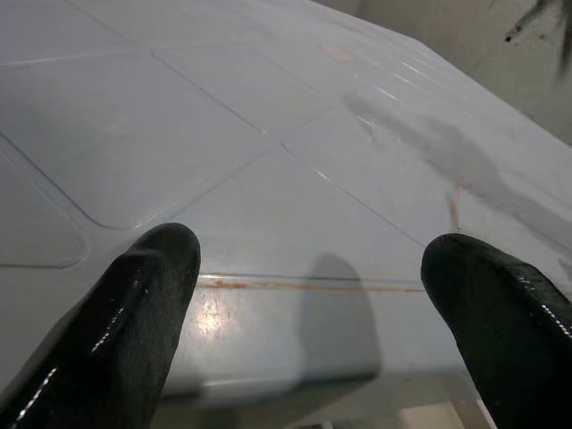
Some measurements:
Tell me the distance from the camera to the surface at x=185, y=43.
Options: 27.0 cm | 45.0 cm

27.0 cm

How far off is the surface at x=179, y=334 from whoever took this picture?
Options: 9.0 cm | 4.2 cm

9.0 cm

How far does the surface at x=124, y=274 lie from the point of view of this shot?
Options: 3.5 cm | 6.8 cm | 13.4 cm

6.8 cm

